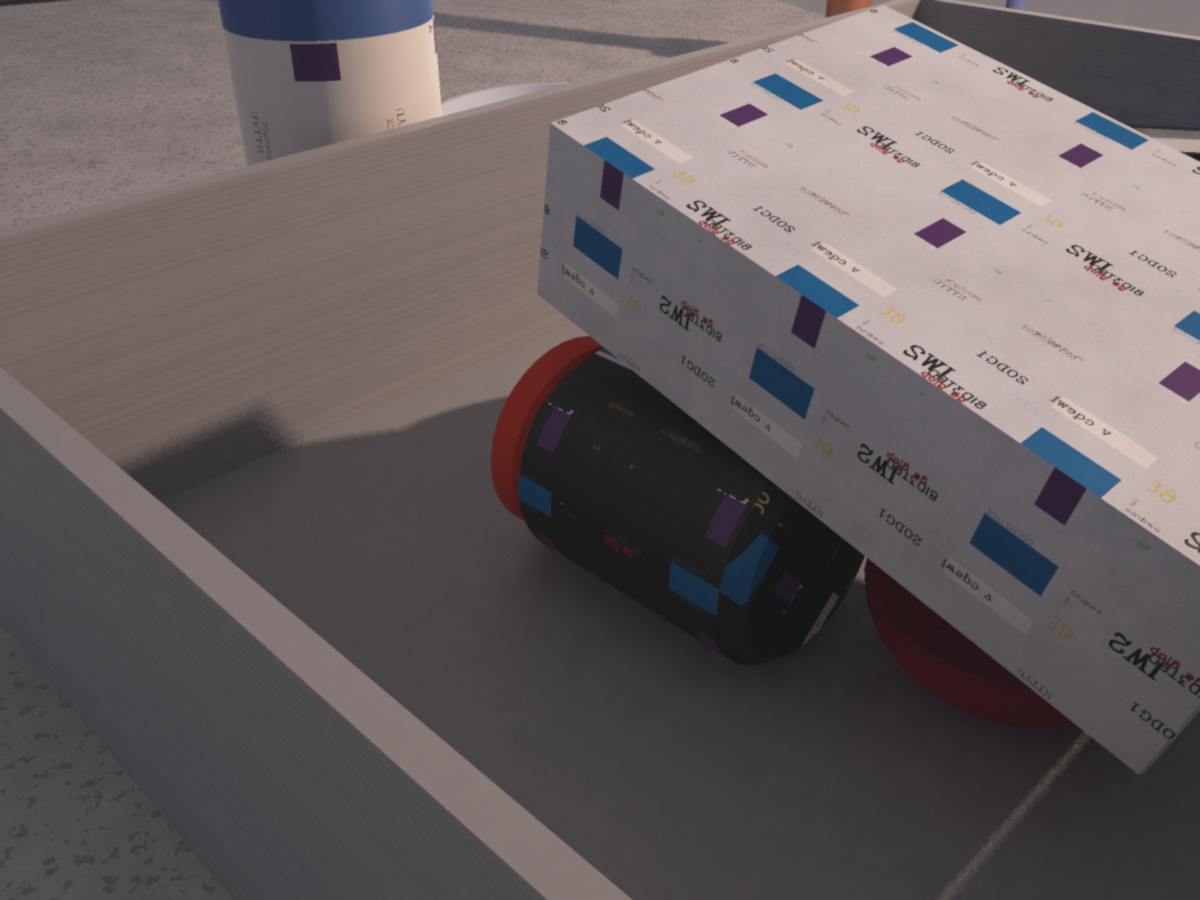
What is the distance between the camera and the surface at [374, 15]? 45.1 cm
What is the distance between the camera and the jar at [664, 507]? 33.6 cm
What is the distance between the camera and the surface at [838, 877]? 29.7 cm
